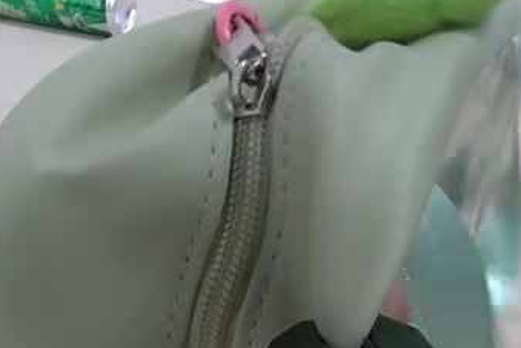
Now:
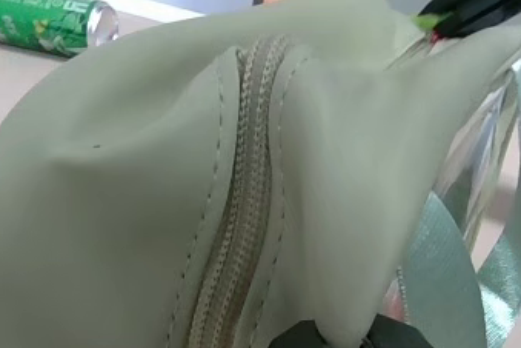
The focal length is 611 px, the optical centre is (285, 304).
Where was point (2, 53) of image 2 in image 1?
[24, 31]
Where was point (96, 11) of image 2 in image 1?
out of view
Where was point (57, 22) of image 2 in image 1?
out of view
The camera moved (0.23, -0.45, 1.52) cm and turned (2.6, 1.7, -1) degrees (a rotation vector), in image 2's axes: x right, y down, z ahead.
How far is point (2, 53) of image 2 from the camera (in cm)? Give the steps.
In image 1: (24, 31)
Lens distortion: small
Corrected for the turn = (24, 31) rotated by (-2.6, -1.7, 1) degrees = (12, 56)
Parallax in x = 12 - 2 = 10 px
Pixels from centre = 12 - 285 = -273 px
Depth = (focal length × move right - pixels from centre × move ahead) / parallax = (611 × 0.23 - (-273) × 1.52) / 10 = (140.53 - (-414.96)) / 10 = 555.49 / 10 = 55.5 cm
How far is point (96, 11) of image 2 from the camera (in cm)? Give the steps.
In image 1: out of view, so can't triangulate
Estimated depth ≈ 56.1 cm
